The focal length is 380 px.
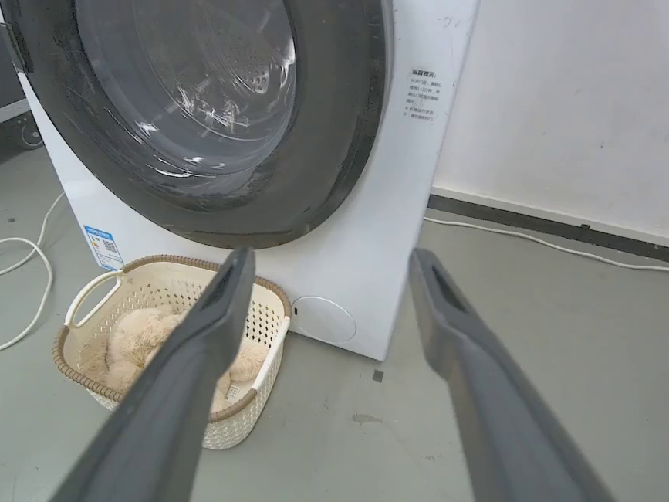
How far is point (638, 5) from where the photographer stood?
66.2 cm

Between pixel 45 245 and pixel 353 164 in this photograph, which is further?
pixel 45 245

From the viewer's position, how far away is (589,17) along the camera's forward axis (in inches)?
27.48

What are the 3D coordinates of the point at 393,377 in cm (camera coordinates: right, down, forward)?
(10.1, 21.8, 66.9)

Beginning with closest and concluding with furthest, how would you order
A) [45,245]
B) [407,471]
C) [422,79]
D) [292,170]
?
[422,79]
[292,170]
[407,471]
[45,245]

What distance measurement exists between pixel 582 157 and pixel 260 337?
2.636ft

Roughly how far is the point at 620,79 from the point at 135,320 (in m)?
0.995

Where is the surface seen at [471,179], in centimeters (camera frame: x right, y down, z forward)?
(35.1, -18.4, 97.7)

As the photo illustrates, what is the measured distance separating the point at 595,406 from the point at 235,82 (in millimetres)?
762

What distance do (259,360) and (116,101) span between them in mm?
434

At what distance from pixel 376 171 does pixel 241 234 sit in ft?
0.650

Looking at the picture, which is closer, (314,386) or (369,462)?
(369,462)

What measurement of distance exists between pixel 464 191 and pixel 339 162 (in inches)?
27.87

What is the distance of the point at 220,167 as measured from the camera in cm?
50.9

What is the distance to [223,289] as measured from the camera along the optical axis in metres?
0.094

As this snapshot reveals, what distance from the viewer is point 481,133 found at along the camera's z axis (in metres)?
0.899

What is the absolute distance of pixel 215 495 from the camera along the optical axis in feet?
1.694

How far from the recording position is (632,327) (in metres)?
0.781

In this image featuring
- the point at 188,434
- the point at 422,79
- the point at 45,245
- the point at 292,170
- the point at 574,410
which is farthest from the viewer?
the point at 45,245

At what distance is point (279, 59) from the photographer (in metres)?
0.421

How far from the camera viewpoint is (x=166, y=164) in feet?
1.694

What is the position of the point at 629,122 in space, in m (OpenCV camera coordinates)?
(0.617, -0.269, 0.785)

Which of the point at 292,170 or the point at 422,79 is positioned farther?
the point at 292,170
